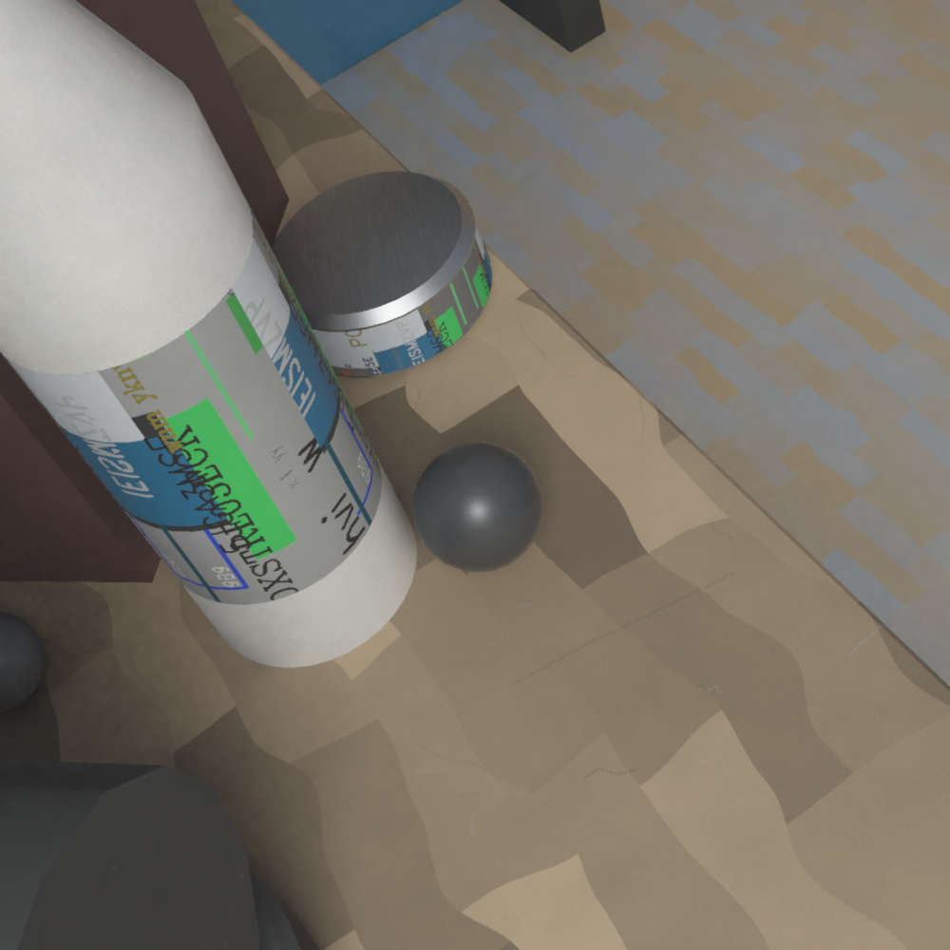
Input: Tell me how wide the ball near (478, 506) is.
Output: 4.2 cm.
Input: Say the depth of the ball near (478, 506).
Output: 43.1 cm.
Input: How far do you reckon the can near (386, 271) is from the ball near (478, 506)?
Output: 12.3 cm.
